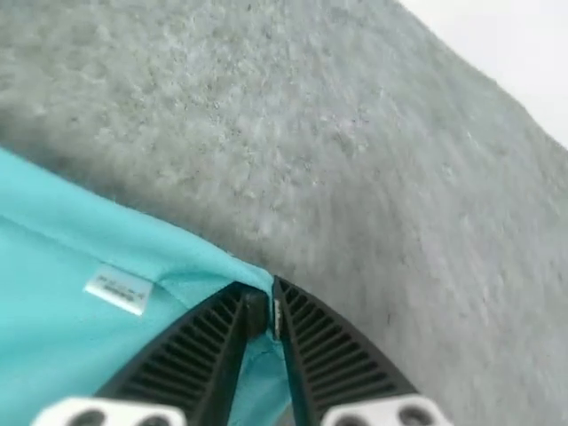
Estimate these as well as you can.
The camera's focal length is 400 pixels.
Measure how far the teal shirt at (80, 265) and pixel (381, 285) are from each other. Report lengths in cm. Round it.
Answer:
About 11 centimetres
Measure how far the small white label at (116, 290) and pixel (398, 37) are from each other. Report lengths in cm. Round it.
Answer:
About 18 centimetres
Measure how far pixel (254, 88) and pixel (358, 291) are from each other. Report lengths in cm. Round it.
Answer:
About 10 centimetres
Measure how far pixel (149, 23) and pixel (335, 15) are from each other. Report lengths in cm. Round it.
Answer:
About 9 centimetres
